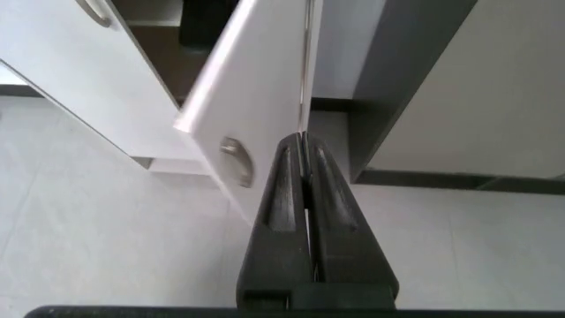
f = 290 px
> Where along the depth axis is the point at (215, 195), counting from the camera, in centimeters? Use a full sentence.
Looking through the camera, the point at (215, 195) is about 101.1 cm away.
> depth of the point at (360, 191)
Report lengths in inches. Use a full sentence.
Looking through the camera, the point at (360, 191) is about 40.6 in away.
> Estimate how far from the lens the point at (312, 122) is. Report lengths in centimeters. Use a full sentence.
The range from the camera to the point at (312, 122) is 116.8 cm.
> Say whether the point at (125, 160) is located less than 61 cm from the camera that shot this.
No
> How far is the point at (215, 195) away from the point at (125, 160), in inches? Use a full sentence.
The direct distance between the point at (215, 195) and the point at (125, 160) works out to 14.1 in.
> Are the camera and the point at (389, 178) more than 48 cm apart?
Yes
